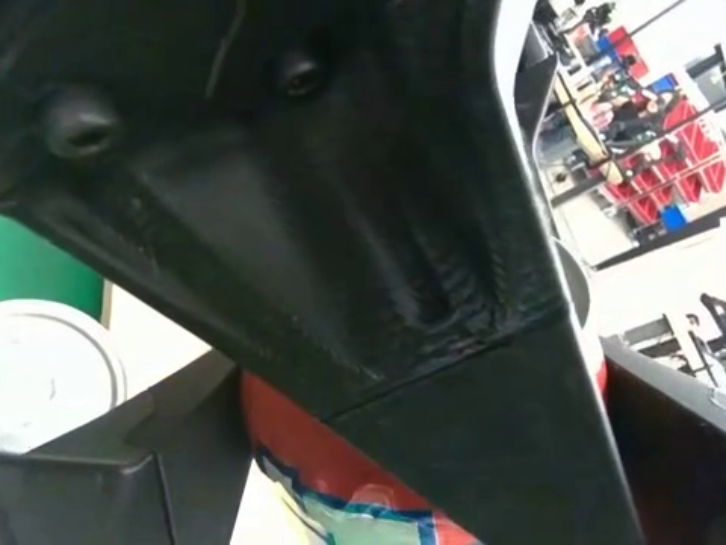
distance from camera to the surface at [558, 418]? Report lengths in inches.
2.4 inches.
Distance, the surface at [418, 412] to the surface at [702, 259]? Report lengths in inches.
163.0 inches.
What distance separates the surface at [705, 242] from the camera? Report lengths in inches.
138.0 inches.
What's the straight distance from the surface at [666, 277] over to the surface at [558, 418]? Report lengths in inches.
164.3 inches.
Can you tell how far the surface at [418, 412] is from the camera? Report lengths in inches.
2.4 inches.
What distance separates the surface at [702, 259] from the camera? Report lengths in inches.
134.3 inches.
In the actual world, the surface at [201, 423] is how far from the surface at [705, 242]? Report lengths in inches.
168.6 inches.
